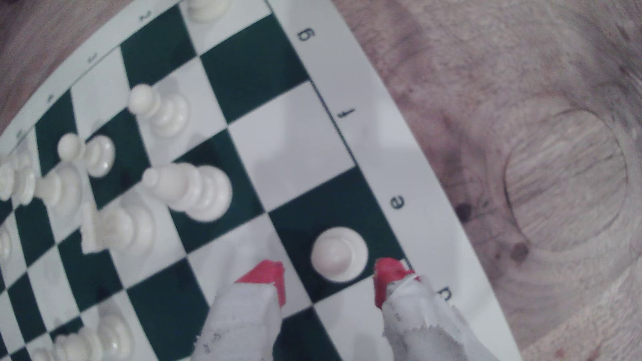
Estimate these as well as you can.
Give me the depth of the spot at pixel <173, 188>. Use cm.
11.7 cm
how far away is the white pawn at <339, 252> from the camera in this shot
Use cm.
12.8 cm
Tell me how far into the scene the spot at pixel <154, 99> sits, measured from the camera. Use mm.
134 mm
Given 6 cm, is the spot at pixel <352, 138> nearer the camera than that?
No
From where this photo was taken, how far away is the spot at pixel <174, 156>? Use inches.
6.1 in
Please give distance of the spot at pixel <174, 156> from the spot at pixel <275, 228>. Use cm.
5.2 cm
